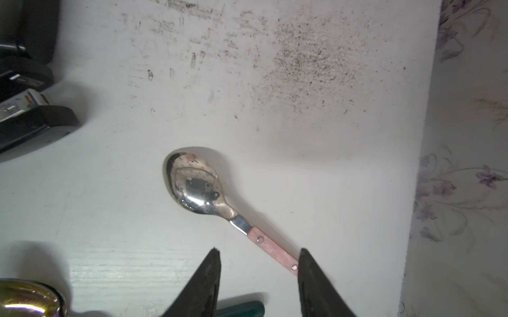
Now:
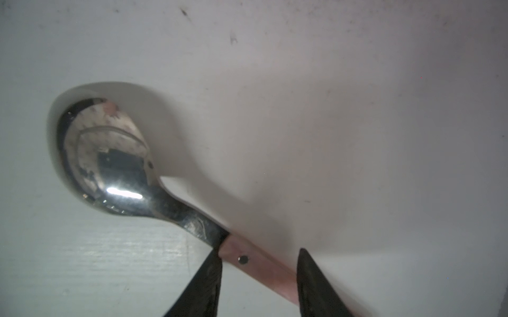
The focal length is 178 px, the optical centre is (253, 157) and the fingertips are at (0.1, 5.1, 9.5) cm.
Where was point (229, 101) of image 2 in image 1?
[254, 158]
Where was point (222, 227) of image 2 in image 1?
[249, 223]
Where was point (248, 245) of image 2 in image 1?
[262, 233]
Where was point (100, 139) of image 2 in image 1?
[187, 173]
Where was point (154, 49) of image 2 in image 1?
[220, 132]
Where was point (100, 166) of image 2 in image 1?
[186, 185]
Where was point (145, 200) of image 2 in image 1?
[209, 205]
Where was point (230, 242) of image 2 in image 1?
[253, 231]
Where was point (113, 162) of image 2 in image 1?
[193, 184]
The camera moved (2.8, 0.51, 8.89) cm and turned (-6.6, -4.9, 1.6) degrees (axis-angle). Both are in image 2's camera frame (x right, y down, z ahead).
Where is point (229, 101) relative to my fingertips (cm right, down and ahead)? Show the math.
Same point in image 1: (254, 158)
Lens distortion: small
With the camera's turn undone = (254, 158) rotated by (6.6, 4.9, -1.6) degrees = (269, 137)
Parallax in x = 269 - 229 = 40 px
Pixels from centre = 269 - 253 = 16 px
Depth = (focal length * move right - pixels from centre * move ahead) / parallax = (178 * 2.8 - 16 * 8.89) / 40 = (498.4 - 142.24) / 40 = 356.16 / 40 = 8.9 cm
Right of the camera ~ -1.2 cm
Down from the camera ~ -2.6 cm
Offset = (right, down, depth) - fingertips = (-1.2, -2.6, 8.9) - (0.1, 5.1, 9.5) = (-1.3, -7.7, -0.6) cm
Between the fingers? no
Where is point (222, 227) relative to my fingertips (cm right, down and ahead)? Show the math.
Same point in image 1: (249, 223)
Lens distortion: small
With the camera's turn undone = (249, 223) rotated by (6.6, 4.9, -1.6) degrees = (266, 201)
Parallax in x = 266 - 222 = 44 px
Pixels from centre = 266 - 253 = 13 px
Depth = (focal length * move right - pixels from centre * move ahead) / parallax = (178 * 2.8 - 13 * 8.89) / 44 = (498.4 - 115.57) / 44 = 382.83 / 44 = 8.7 cm
Right of the camera ~ -1.5 cm
Down from the camera ~ 3.2 cm
Offset = (right, down, depth) - fingertips = (-1.5, 3.2, 8.7) - (0.1, 5.1, 9.5) = (-1.6, -1.9, -0.8) cm
Between the fingers? no
